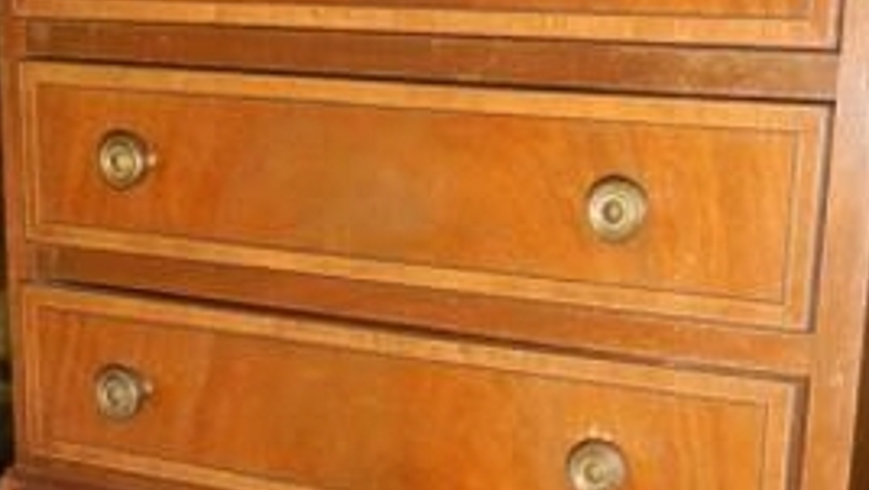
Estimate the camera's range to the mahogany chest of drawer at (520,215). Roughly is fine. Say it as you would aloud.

one hundred thirteen centimetres

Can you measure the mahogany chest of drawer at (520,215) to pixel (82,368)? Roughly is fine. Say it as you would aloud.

twenty-six centimetres

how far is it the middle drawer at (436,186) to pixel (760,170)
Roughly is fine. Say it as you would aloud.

sixteen centimetres

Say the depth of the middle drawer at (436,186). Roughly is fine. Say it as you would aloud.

one hundred fourteen centimetres

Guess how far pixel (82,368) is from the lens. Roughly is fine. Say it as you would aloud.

one hundred twenty-five centimetres

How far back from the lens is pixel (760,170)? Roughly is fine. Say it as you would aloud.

one hundred eight centimetres

